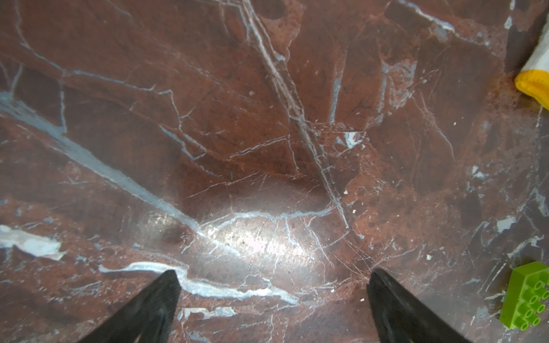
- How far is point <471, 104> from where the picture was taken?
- around 132 mm
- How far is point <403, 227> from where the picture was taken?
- around 147 mm
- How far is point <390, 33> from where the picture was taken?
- around 109 mm
